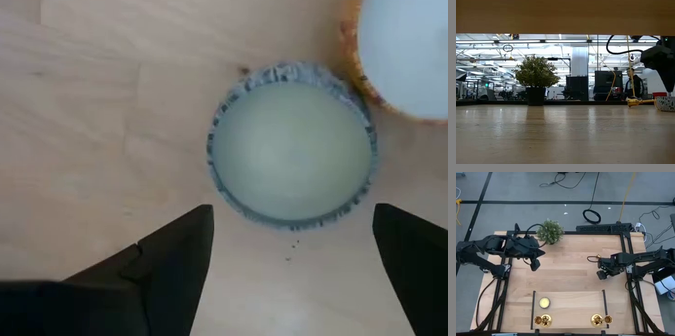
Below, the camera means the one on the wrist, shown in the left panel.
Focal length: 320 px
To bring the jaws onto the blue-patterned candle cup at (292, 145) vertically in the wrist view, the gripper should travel 22 millimeters up.
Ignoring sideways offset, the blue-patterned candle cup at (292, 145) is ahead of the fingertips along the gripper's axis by 11 millimeters.
